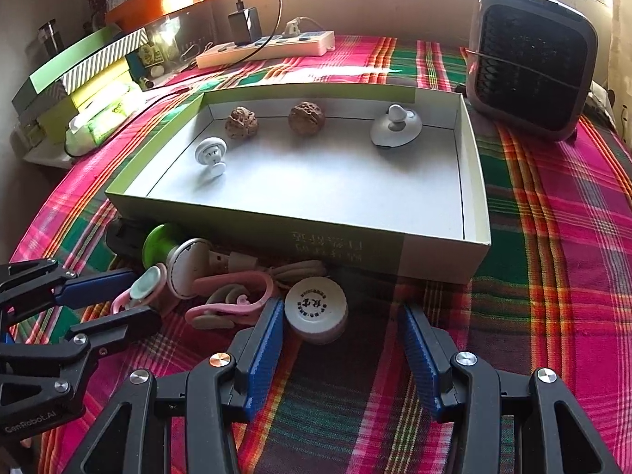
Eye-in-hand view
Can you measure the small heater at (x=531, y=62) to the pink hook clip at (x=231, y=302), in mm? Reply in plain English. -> Measured in 3D, the distance from the small heater at (x=531, y=62) to the pink hook clip at (x=231, y=302) is 272 millimeters.
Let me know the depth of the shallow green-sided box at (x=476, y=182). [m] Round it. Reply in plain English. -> The shallow green-sided box at (x=476, y=182) has a depth from the camera of 0.14 meters.
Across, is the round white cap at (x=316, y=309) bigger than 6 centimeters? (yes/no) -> no
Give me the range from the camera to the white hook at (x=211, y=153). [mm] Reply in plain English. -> The camera sees the white hook at (x=211, y=153) at a depth of 193 millimeters.
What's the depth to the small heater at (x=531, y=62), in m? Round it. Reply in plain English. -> The estimated depth of the small heater at (x=531, y=62) from the camera is 0.16 meters.
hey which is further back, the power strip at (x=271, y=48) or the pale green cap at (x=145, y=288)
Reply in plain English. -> Ranking the power strip at (x=271, y=48) and the pale green cap at (x=145, y=288) by depth, the farther comes out as the power strip.
